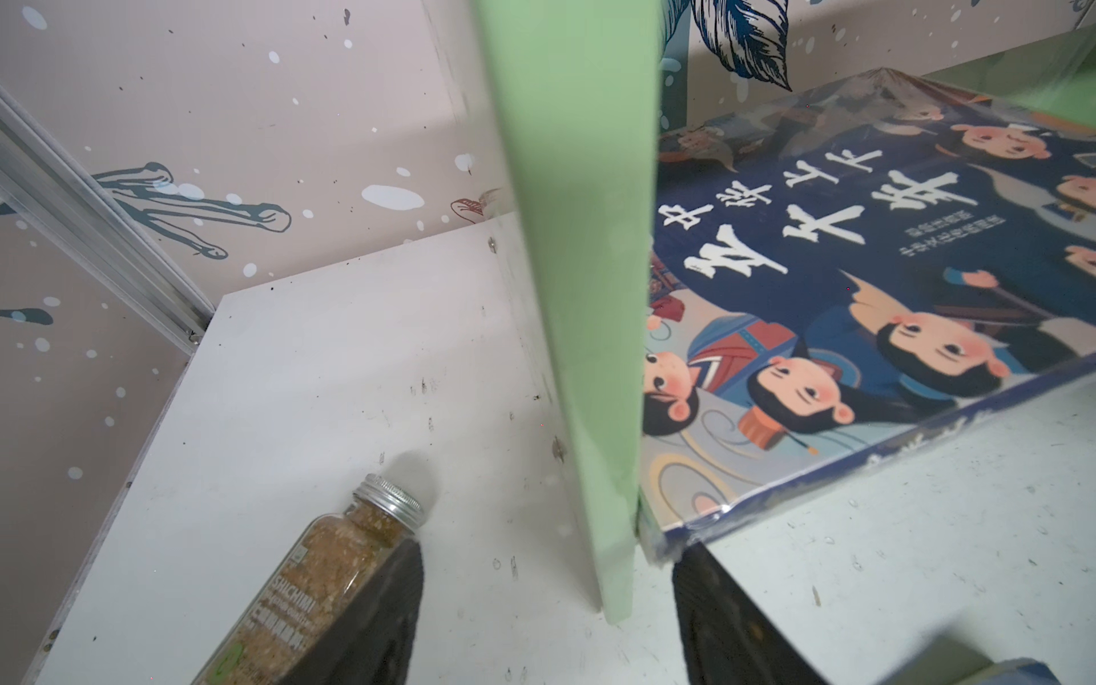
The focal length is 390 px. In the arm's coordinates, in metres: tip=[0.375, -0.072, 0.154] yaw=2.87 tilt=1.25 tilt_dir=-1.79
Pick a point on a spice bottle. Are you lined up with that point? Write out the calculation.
Spice bottle: pixel (332, 569)
Spot straight below the gripper: (585, 654)
Offset right in the picture ≈ -0.120 m
Offset up in the picture ≈ 0.028 m
Picture right, in the arm's axes = (cos(yaw), sin(yaw)) = (cos(2.87), sin(2.87)) = (-0.963, 0.268)
Picture up, in the arm's axes = (-sin(yaw), cos(yaw)) = (-0.268, -0.963)
Move = offset right × picture right + offset up × picture up = -0.120 × (-0.963, 0.268) + 0.028 × (-0.268, -0.963) = (0.108, -0.059) m
Target = tip + move = (0.375, -0.072) + (0.108, -0.059) = (0.483, -0.131) m
Distance to move = √(0.108² + (-0.059)²) = 0.123 m
Lined up (within 0.02 m)? 0.123 ≥ 0.02, so no
